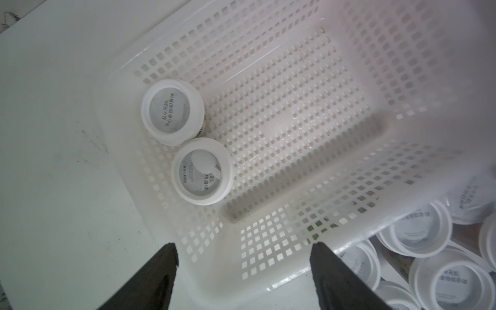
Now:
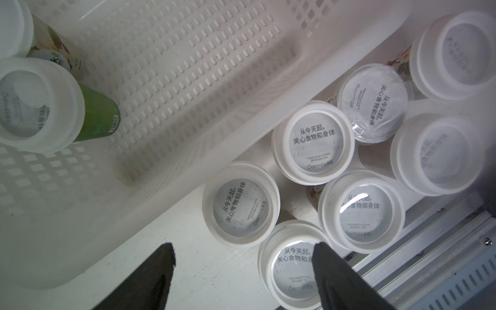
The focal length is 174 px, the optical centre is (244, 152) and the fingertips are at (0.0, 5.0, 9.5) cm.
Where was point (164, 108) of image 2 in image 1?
[266, 163]
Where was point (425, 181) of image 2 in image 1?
out of view
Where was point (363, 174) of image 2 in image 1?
[457, 254]
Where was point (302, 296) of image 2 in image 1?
out of view
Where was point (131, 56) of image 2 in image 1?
[245, 119]
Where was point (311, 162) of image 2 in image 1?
[408, 236]
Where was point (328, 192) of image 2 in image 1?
[422, 264]
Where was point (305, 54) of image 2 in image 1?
[391, 131]
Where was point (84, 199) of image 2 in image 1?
[214, 237]
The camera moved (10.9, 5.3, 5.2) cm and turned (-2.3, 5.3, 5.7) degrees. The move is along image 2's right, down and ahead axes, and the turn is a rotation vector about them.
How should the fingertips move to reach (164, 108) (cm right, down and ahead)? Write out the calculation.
In image 1: (266, 163)
Lens distortion: small
Without the rotation = (266, 163) rotated by (2.3, -5.3, -5.7) degrees = (250, 155)
Disparity in x = 250 − 164 = 86 px
Pixels from centre = 250 − 244 = 6 px
Depth = (focal length × move right − pixels from centre × move ahead) / disparity = (174 × 10.9 − 6 × 5.2) / 86 = (1896.6 − 31.2) / 86 = 1865.4 / 86 = 21.7 cm
Right of the camera ≈ -10.0 cm
Down from the camera ≈ -5.1 cm
From the fingertips = (right, down, depth) − fingertips = (-10.0, -5.1, 21.7) − (0.0, 5.0, 9.5) = (-10.0, -10.1, 12.2) cm
Between the fingers? no
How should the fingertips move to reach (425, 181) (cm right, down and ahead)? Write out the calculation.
In image 1: out of view, so can't triangulate
Depth ≈ 14.9 cm
Right of the camera ≈ 15.5 cm
Down from the camera ≈ 2.3 cm
From the fingertips = (right, down, depth) − fingertips = (15.5, 2.3, 14.9) − (0.0, 5.0, 9.5) = (15.5, -2.7, 5.4) cm
Between the fingers? no
